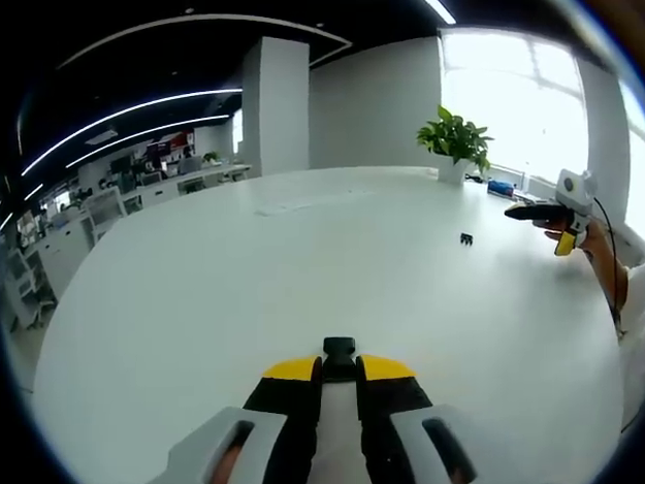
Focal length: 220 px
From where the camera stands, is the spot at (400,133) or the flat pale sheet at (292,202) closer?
Closer: the flat pale sheet at (292,202)
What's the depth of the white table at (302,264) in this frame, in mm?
Roughly 239 mm.
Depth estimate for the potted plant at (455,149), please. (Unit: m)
0.757 m or so.
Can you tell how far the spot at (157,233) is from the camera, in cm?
Estimated at 36.4 cm.
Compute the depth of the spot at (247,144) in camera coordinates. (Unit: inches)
Around 110.4 in.
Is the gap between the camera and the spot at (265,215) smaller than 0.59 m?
Yes
